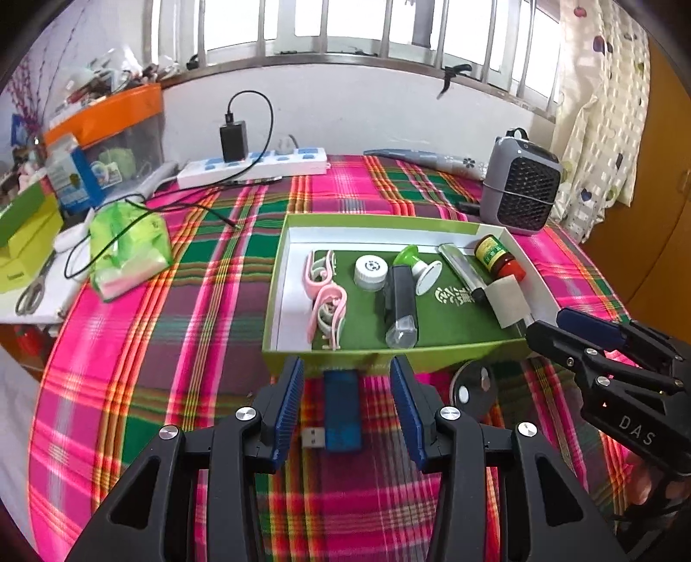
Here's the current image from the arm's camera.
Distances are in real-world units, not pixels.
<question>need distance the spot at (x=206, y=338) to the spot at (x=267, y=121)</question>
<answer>Approximately 539 millimetres</answer>
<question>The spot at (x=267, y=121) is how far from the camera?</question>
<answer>Approximately 500 millimetres</answer>
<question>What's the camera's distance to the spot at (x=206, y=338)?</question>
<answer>Approximately 184 millimetres</answer>
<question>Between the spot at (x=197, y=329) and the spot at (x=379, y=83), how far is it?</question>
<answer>Approximately 610 millimetres</answer>
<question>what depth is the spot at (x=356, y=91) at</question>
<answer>Approximately 475 millimetres</answer>
